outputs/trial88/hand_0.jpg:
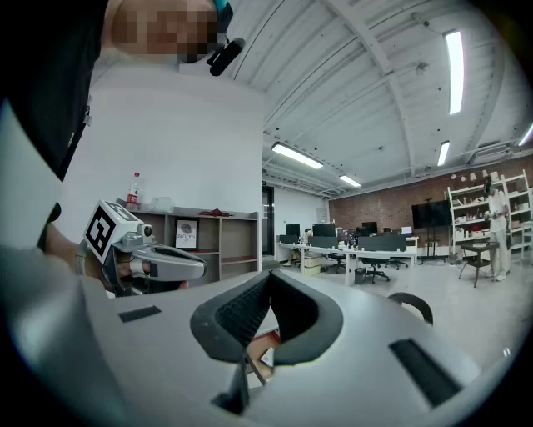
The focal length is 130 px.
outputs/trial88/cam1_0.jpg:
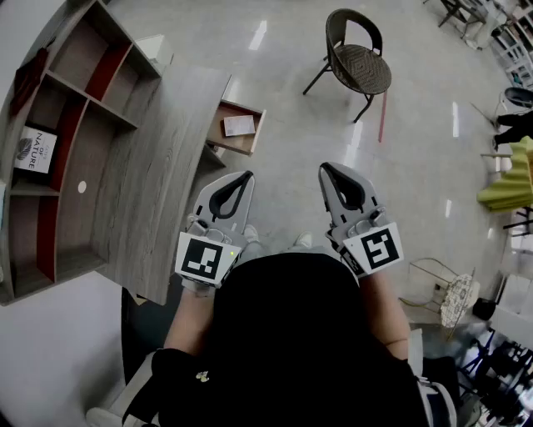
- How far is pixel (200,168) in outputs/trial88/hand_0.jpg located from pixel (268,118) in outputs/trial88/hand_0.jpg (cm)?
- They're about 164 cm apart.
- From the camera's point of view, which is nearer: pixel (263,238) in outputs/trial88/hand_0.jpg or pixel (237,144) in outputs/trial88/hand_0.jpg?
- The nearer one is pixel (237,144) in outputs/trial88/hand_0.jpg.
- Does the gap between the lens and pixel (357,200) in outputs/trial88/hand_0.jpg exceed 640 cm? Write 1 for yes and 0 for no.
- 0
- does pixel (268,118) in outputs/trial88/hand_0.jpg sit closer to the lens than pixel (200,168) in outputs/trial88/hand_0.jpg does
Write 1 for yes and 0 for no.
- 0
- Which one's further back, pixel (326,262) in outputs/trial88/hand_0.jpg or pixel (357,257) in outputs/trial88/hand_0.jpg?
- Looks like pixel (326,262) in outputs/trial88/hand_0.jpg.
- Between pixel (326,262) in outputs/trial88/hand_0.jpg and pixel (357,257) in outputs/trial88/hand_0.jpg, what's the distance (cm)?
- That's roughly 176 cm.
